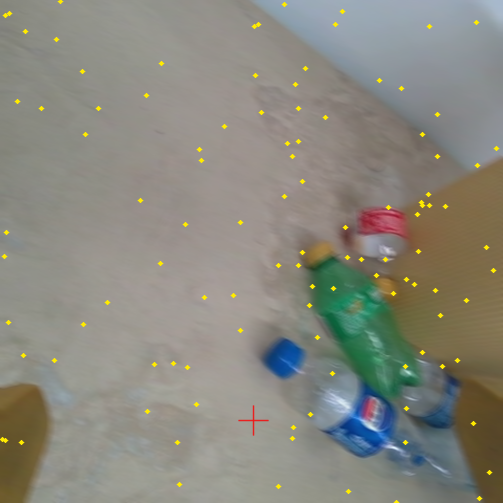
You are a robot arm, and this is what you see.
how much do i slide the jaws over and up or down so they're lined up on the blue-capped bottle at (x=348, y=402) Jog 83 millimeters right and 185 millimeters down.
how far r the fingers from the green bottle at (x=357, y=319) It's 306 millimeters.
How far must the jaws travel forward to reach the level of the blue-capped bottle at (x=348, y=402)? The blue-capped bottle at (x=348, y=402): 173 millimeters.
